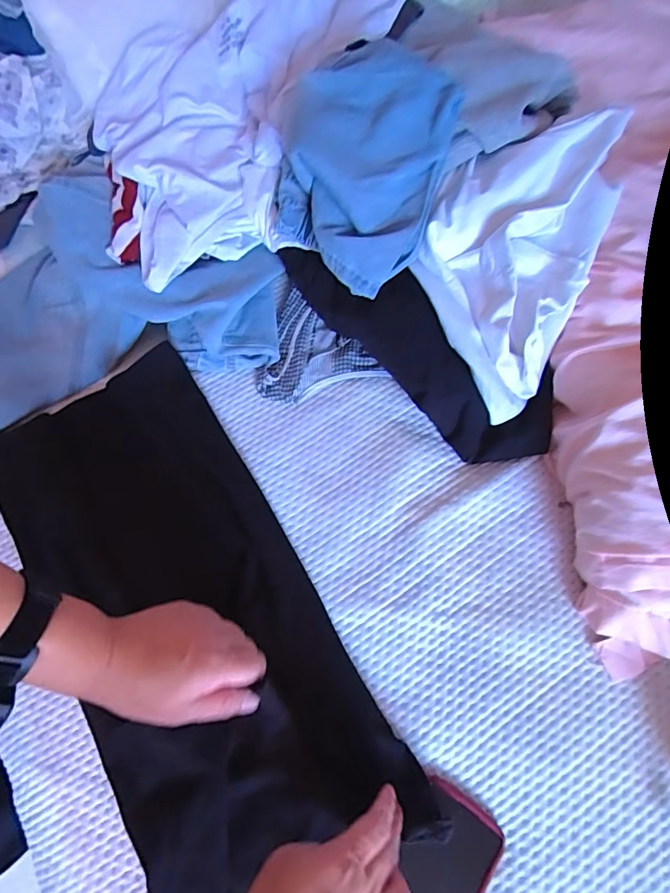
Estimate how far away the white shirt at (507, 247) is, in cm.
51.5
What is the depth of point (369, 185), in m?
0.456
